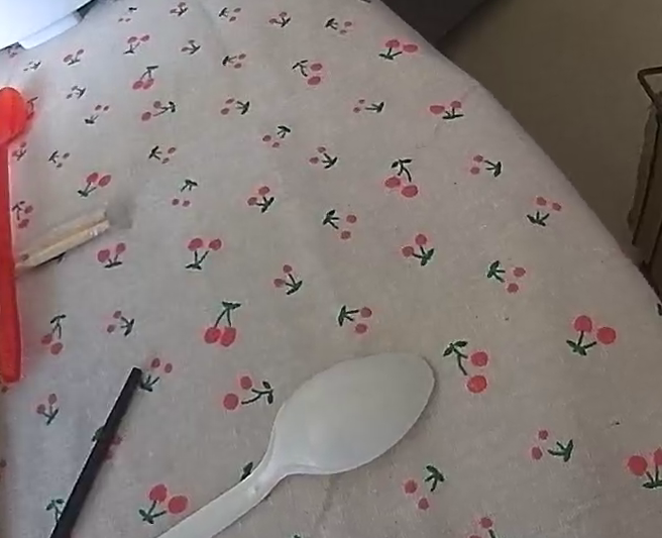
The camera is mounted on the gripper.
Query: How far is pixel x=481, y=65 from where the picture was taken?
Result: 26 inches.
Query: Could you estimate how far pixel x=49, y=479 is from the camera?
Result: 8 inches.
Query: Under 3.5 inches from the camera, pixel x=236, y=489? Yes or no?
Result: No.
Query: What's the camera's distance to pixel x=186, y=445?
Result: 8 inches.
